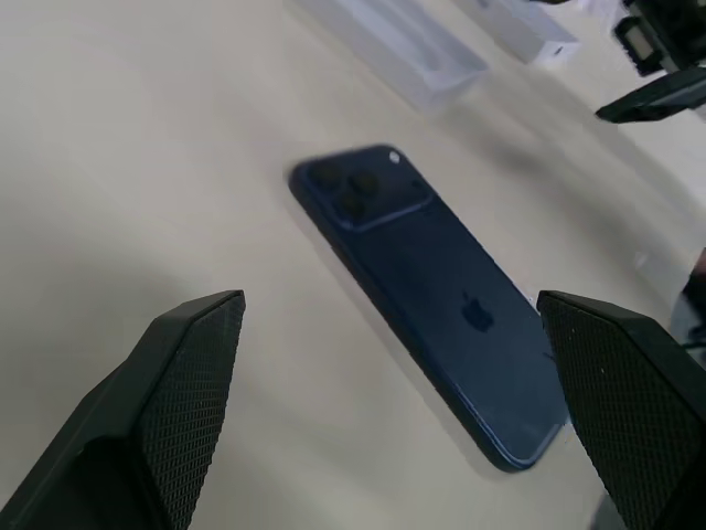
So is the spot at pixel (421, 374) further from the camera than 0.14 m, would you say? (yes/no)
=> Yes
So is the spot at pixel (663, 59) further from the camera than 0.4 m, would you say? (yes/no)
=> No
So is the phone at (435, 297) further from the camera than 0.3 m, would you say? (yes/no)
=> No
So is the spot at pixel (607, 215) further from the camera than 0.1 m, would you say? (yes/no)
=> Yes
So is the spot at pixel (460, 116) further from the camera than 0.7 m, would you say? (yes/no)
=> No
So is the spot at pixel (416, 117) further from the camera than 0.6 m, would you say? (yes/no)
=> No
